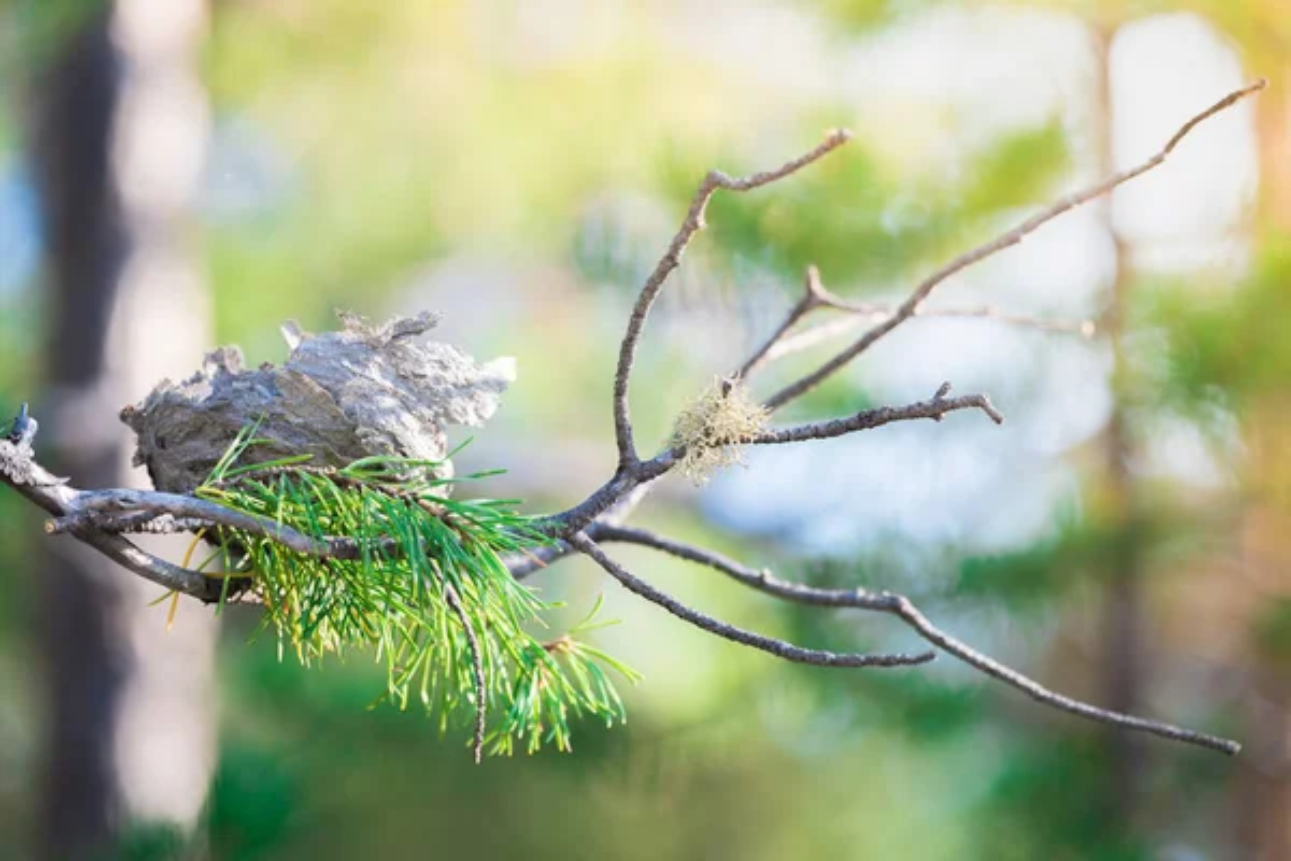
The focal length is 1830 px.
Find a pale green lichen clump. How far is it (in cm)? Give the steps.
Pixel: (717, 429)
Opposite edges: (683, 474), (747, 388)
Span in the image = √((747 - 683)² + (474 - 388)²) = 107 px
Actual span ≈ 3.3 cm
Distance from the camera = focal length × actual span / span in the image = 1830 × 3.3 / 107 = 56.4 cm
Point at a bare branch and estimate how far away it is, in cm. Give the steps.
Pixel: (917, 625)
Opposite edges: (607, 526), (1240, 750)
Span in the image = √((1240 - 607)² + (750 - 526)²) = 671 px
Actual span ≈ 22.6 cm
Distance from the camera = focal length × actual span / span in the image = 1830 × 22.6 / 671 = 61.6 cm
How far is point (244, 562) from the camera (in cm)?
60.2
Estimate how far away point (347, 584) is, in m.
0.599
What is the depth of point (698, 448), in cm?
56.3
